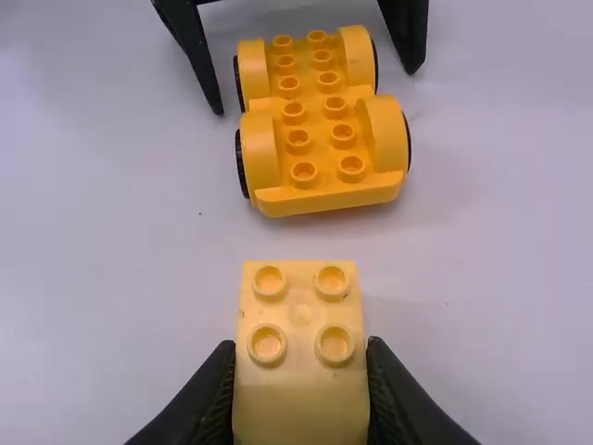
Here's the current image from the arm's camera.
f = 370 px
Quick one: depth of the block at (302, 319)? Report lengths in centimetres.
About 9.4 cm.

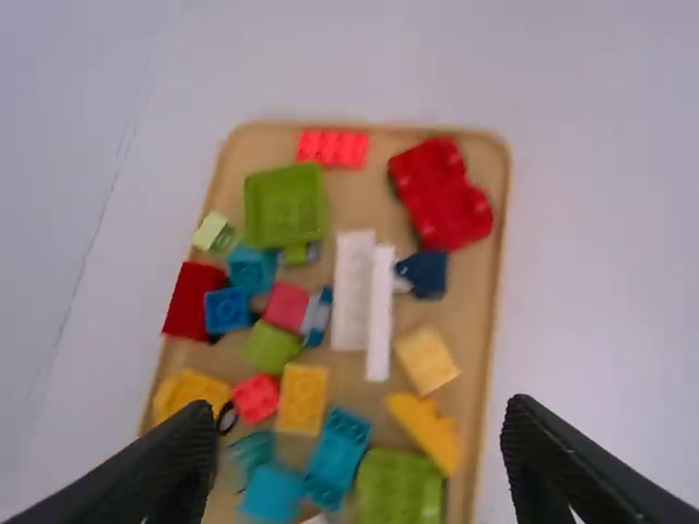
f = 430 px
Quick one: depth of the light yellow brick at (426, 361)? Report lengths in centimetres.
About 31.1 cm.

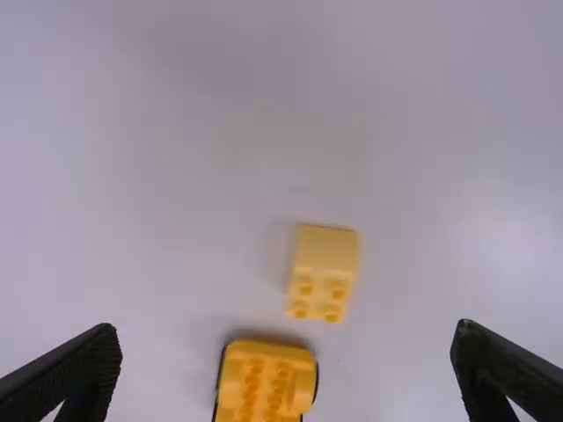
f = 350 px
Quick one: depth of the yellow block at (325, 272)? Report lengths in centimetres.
About 16.7 cm.

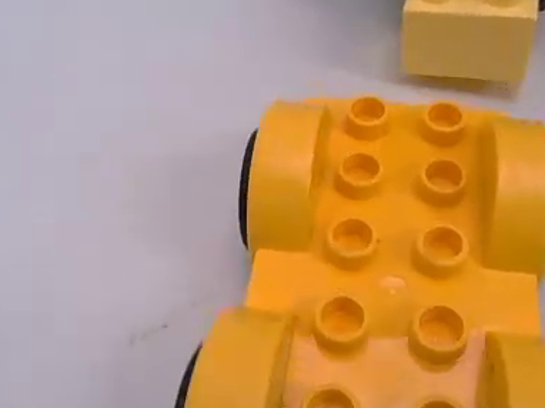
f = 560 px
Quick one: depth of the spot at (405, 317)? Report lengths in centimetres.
About 8.9 cm.

